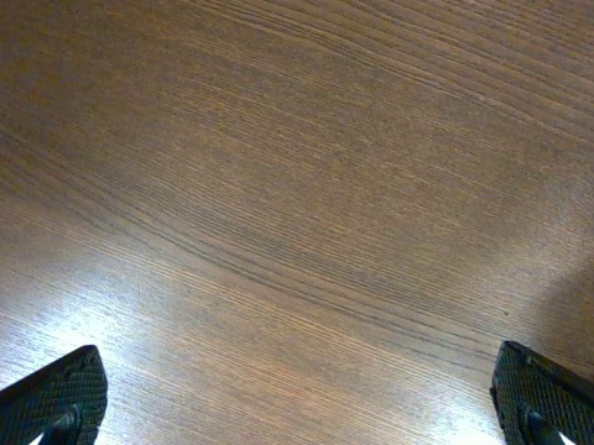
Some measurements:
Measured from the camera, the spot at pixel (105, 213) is 0.297 meters away.
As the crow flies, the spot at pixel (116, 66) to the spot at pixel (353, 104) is 0.163 meters.
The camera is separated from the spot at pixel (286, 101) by 0.264 meters.
